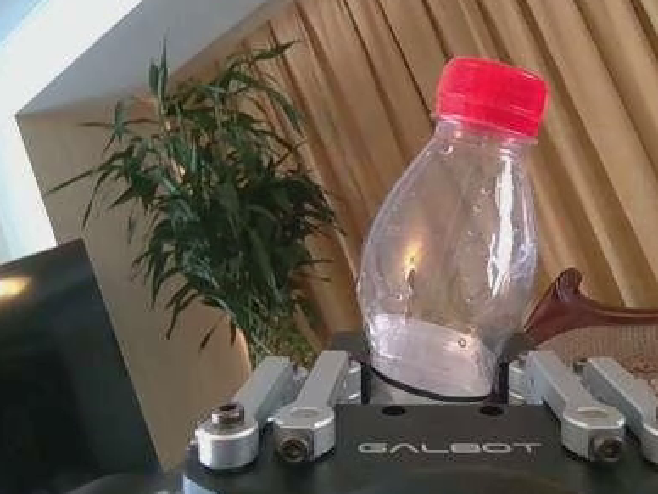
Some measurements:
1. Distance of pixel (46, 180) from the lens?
Roughly 2.82 metres.
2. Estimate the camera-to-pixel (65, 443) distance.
About 2.43 metres.
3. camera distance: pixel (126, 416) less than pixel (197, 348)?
yes
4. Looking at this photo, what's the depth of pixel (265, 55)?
Depth: 2.35 metres.
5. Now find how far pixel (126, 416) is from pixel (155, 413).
They're about 0.35 metres apart.
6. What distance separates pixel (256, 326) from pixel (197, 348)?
approx 0.89 metres
